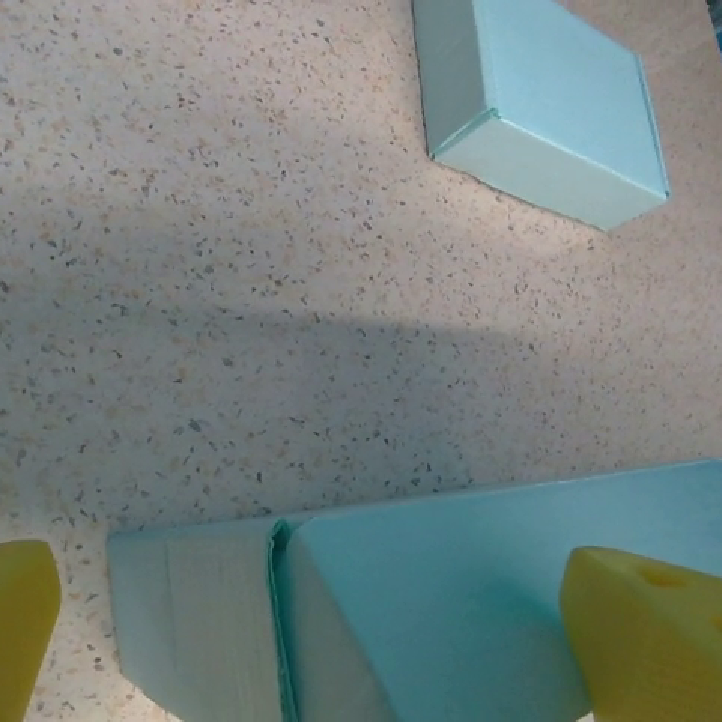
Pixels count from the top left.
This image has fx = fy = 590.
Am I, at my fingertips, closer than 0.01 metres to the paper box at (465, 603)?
No
